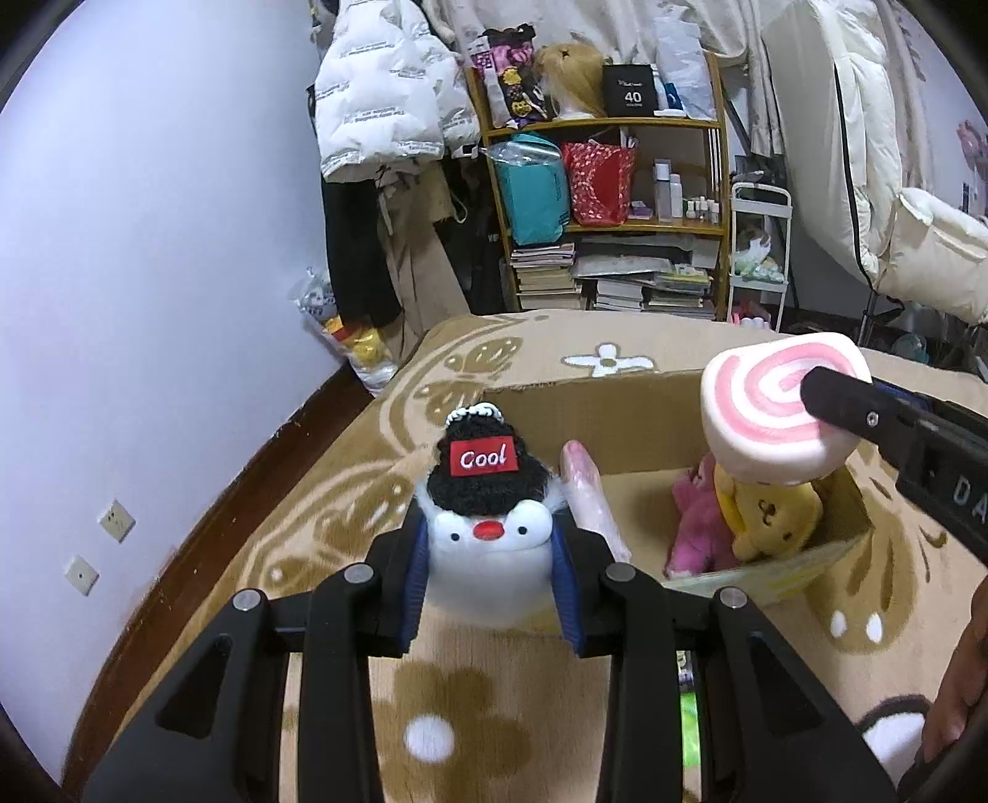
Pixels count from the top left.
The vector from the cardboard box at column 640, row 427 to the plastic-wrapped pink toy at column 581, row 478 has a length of 6.2 centimetres.
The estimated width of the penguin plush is 3.6 centimetres.
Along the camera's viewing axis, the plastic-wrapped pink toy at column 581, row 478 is 26.2 centimetres out.
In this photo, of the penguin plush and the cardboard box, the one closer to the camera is the penguin plush.
